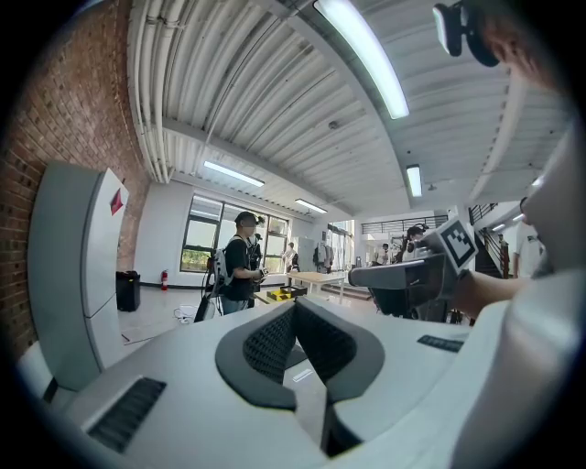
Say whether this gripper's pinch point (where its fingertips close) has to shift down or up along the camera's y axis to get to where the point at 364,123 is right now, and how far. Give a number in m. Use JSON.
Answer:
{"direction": "up", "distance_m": 1.456}

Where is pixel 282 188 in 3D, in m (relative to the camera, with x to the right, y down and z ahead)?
(-0.336, -1.172, 3.568)

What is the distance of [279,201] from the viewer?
4.468m

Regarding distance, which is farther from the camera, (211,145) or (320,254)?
(320,254)

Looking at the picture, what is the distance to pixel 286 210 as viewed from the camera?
5054 mm

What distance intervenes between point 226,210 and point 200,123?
8.998ft

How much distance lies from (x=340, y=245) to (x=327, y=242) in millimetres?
553

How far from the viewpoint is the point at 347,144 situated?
1827 mm

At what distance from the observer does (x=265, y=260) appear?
4595 mm

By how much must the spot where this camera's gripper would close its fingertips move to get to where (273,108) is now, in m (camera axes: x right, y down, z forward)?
(-0.277, -1.582, 1.247)

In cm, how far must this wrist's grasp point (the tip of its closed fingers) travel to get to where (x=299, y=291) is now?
143.0

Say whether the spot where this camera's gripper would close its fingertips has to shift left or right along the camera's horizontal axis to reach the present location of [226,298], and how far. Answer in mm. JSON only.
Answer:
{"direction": "left", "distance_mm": 558}

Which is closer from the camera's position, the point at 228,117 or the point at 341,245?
the point at 228,117

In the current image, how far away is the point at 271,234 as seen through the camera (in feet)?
15.764

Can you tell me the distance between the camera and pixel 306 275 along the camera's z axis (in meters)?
2.954

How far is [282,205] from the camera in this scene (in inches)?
193.55

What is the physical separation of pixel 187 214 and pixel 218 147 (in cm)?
218.5

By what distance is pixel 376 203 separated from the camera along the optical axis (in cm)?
377.9

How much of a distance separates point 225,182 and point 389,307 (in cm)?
408.1

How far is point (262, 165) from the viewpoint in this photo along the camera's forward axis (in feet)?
7.626

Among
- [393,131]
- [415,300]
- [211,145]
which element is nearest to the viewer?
[415,300]

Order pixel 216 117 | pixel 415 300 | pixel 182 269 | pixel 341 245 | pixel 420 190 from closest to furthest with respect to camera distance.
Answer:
1. pixel 415 300
2. pixel 216 117
3. pixel 420 190
4. pixel 182 269
5. pixel 341 245

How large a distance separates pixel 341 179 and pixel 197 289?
174.39 inches

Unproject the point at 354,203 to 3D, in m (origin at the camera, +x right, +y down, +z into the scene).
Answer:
(1.838, -0.875, 4.014)

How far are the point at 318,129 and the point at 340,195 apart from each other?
220.9 cm

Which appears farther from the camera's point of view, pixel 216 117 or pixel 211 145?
pixel 211 145

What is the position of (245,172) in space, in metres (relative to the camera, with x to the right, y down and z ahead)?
(-1.119, -1.355, 2.900)
